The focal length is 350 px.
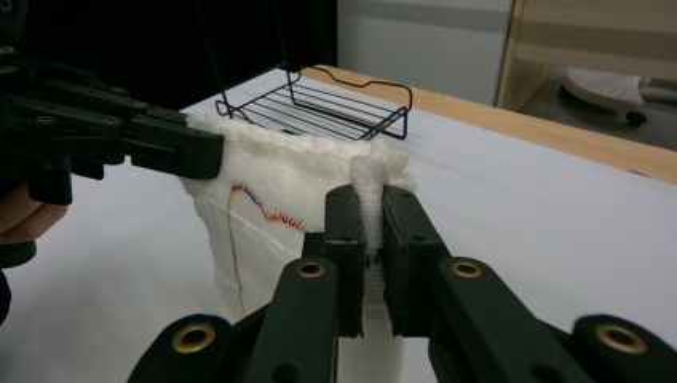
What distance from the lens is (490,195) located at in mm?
322

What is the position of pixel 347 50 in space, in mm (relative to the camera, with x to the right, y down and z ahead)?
(50, -749, 1837)

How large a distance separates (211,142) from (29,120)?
0.218ft

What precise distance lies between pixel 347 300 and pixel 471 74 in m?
1.562

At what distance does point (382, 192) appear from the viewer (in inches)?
3.83

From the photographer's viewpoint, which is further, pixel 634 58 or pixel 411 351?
pixel 634 58

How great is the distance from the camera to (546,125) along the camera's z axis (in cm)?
43.5

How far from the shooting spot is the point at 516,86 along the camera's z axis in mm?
1475

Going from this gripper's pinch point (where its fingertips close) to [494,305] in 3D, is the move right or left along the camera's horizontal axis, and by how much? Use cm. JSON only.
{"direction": "right", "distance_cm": 1.8}

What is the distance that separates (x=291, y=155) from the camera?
13.4cm

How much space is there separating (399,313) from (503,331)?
1.14 inches

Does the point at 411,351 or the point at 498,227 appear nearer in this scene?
the point at 411,351

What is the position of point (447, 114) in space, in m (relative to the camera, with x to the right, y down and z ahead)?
(0.153, -0.108, 0.484)

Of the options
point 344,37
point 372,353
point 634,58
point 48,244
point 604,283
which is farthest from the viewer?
point 344,37

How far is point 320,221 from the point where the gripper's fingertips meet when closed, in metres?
0.017

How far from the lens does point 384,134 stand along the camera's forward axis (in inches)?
16.77

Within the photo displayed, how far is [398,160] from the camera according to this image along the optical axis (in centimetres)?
10.0

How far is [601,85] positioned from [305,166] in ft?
6.105

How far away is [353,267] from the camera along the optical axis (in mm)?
76

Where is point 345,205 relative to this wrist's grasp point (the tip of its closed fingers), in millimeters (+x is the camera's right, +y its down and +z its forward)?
(-7, -3, -21)

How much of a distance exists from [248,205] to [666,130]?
6.033 feet

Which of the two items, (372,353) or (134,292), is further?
(134,292)

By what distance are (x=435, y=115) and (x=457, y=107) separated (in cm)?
7.1

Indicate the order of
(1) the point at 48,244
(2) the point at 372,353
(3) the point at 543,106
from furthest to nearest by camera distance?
(3) the point at 543,106, (1) the point at 48,244, (2) the point at 372,353

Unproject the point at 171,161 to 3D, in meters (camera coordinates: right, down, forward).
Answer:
(-0.078, -0.014, 0.161)

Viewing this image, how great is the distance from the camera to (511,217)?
0.298m

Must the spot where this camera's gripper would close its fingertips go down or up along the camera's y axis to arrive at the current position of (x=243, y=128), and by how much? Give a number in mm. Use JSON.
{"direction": "up", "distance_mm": 36}
